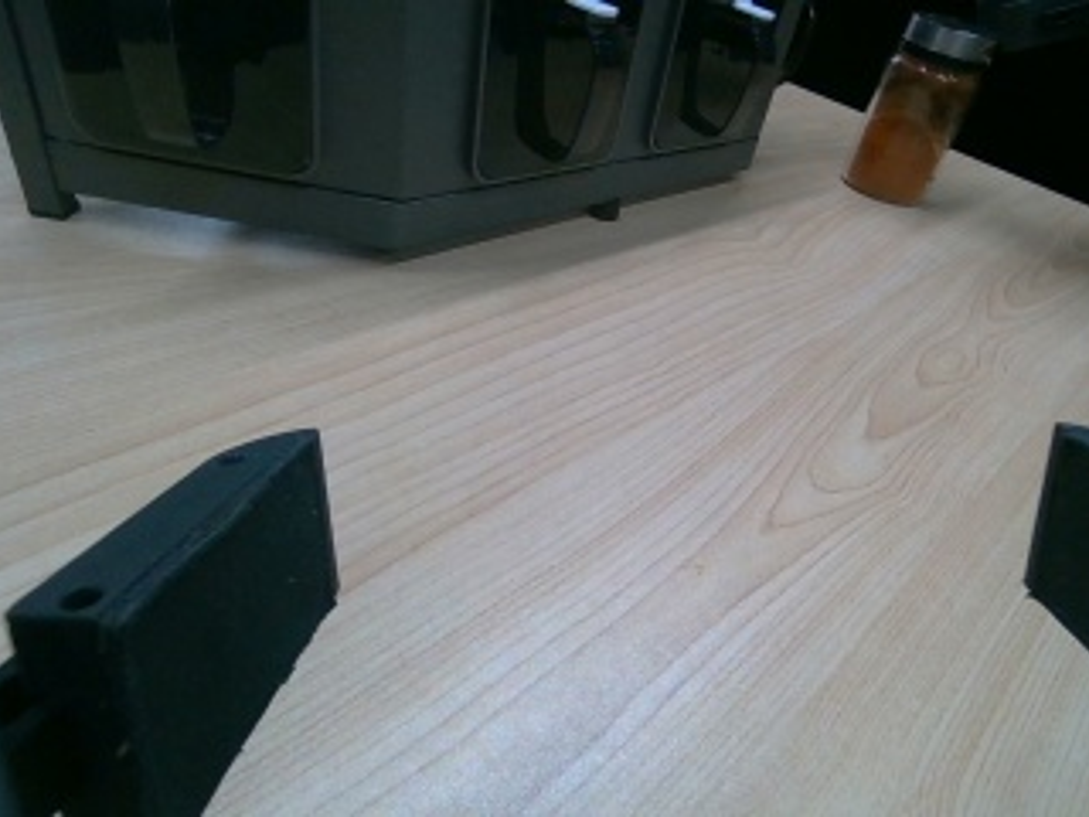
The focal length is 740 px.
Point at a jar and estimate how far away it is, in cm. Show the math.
Position in the image: (910, 117)
Edges: (875, 89), (958, 128)
Size in the image = sqrt((958 - 875)^2 + (128 - 89)^2) = 92 px
Physical size ≈ 5.9 cm
Distance = focal length * physical size / size in the image = 740 * 5.9 / 92 = 47.5 cm
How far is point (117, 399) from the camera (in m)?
0.221
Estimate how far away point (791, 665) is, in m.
0.192
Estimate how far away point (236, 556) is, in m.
0.071
